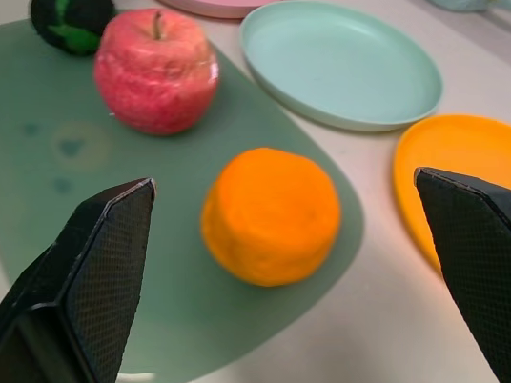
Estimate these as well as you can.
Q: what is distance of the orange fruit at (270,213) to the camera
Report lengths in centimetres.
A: 17.6 cm
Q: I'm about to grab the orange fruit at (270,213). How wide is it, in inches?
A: 2.7 in
